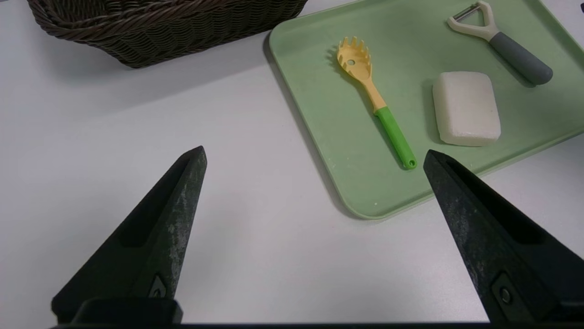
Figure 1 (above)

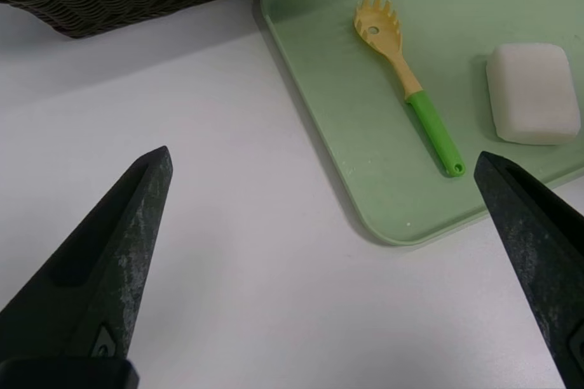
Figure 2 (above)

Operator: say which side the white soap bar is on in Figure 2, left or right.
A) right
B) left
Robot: A
